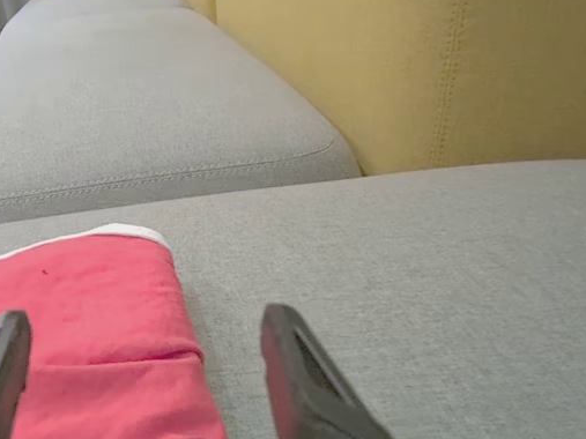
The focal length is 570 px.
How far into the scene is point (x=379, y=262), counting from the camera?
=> Estimated at 0.318 metres.
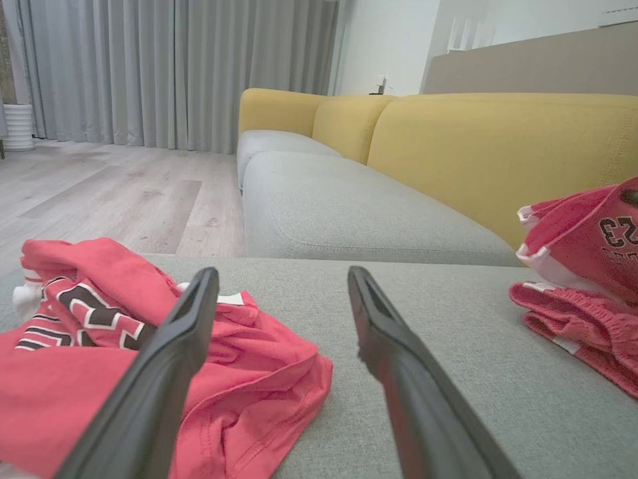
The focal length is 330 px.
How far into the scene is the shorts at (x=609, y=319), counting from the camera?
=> Estimated at 0.286 metres.
